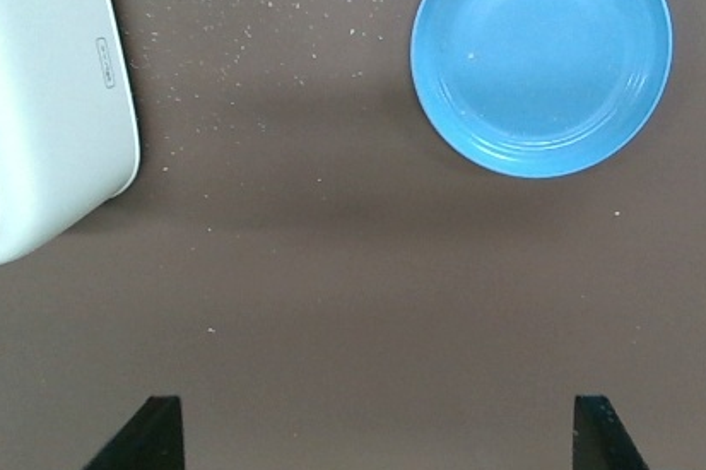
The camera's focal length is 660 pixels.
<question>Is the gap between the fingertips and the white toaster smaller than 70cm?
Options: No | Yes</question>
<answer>Yes</answer>
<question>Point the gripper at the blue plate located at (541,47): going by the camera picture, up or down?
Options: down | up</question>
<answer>up</answer>
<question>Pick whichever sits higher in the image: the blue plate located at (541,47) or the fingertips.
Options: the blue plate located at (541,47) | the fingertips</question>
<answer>the blue plate located at (541,47)</answer>
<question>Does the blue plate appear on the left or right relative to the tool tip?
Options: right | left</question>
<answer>right</answer>
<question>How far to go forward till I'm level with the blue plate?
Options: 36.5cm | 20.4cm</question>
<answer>36.5cm</answer>
